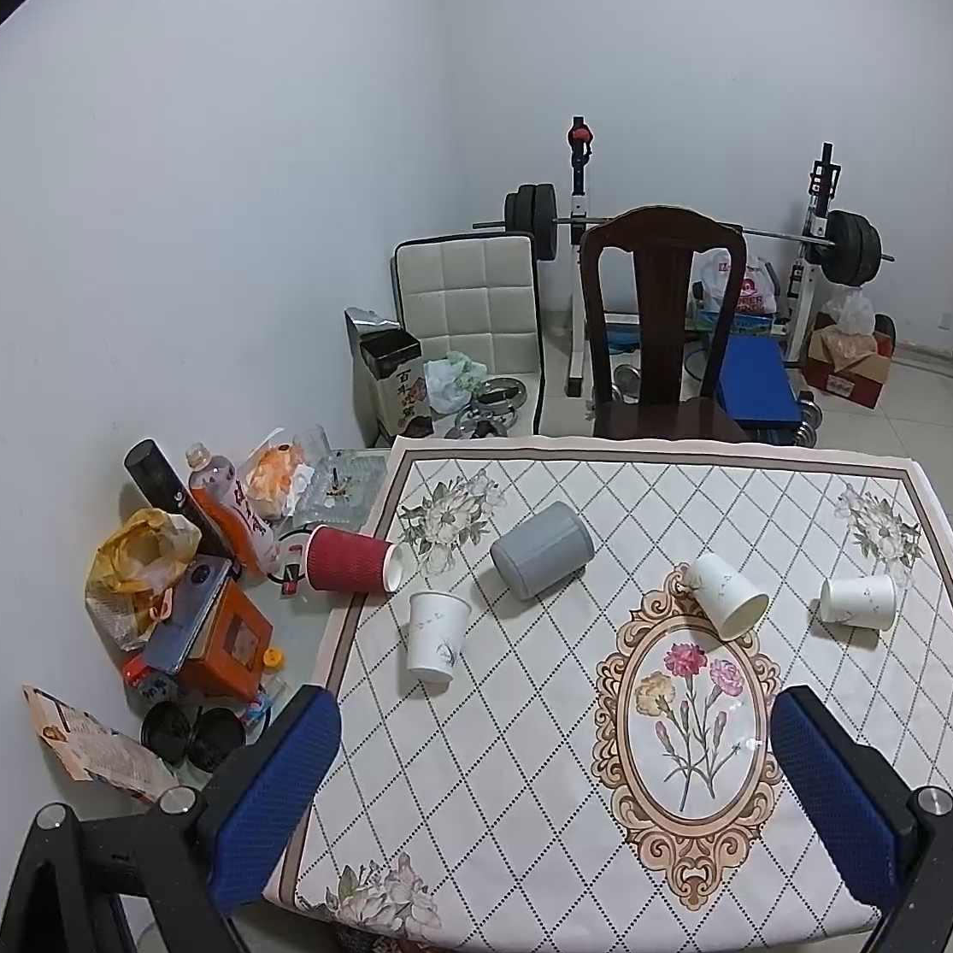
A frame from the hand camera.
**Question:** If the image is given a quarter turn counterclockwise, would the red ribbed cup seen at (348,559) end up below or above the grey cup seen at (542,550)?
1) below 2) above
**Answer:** 1) below

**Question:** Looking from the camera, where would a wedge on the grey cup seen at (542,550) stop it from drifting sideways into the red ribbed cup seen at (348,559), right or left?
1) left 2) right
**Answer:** 1) left

